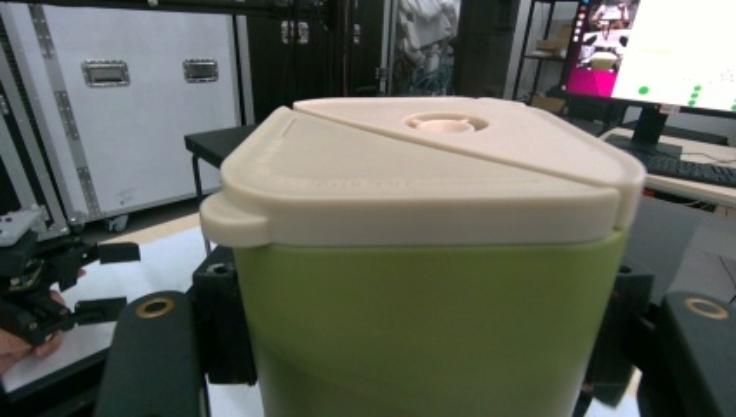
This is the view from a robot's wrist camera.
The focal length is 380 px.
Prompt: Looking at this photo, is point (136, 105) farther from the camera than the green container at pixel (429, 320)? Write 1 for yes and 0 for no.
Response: 1

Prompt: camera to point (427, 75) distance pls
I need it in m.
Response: 2.333 meters

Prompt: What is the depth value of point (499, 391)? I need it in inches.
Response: 2.5 inches

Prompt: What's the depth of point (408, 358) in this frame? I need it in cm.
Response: 6.1 centimeters

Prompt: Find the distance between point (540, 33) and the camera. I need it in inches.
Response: 111.2 inches

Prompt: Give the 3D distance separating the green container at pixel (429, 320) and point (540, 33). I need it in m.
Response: 3.329 meters

